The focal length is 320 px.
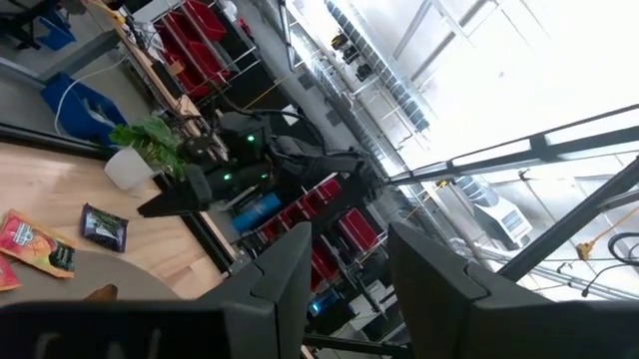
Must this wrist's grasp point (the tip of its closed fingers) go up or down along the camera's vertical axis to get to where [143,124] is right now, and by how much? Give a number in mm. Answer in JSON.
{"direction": "up", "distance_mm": 120}

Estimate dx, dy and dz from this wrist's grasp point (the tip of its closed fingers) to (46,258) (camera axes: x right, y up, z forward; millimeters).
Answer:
(-299, -61, 226)

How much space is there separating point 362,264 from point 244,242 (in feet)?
5.155

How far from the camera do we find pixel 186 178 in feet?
1.499

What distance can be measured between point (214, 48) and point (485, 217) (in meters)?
4.154

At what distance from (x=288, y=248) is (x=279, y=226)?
14.187 feet

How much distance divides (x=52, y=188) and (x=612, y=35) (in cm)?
274.9

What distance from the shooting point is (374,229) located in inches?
181.20

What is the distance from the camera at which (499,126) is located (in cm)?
308.9

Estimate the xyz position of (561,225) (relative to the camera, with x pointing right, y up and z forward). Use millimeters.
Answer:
(595, -108, 795)

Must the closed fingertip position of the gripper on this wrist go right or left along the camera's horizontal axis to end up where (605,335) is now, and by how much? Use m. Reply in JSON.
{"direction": "right", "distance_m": 0.020}

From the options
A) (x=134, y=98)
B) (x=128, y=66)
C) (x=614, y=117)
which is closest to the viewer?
(x=614, y=117)

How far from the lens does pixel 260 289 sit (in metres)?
0.063

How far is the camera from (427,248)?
0.271 ft

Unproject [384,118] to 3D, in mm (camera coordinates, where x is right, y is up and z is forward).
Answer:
(890, 912, 4585)

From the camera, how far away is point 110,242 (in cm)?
44.3

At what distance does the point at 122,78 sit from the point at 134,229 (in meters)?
3.995

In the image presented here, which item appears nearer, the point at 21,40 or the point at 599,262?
the point at 21,40

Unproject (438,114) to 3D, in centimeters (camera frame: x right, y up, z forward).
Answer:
(139.8, 81.8, 386.1)

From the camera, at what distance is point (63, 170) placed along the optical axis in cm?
46.6

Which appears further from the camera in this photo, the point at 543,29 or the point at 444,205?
the point at 444,205

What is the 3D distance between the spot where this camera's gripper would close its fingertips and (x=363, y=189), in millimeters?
632

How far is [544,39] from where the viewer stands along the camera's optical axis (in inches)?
90.67

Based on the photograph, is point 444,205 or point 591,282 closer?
point 591,282

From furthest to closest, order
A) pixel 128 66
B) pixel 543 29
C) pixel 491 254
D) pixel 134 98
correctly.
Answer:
pixel 491 254, pixel 128 66, pixel 134 98, pixel 543 29

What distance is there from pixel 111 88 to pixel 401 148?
3.544m

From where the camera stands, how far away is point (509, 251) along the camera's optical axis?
3.929 metres
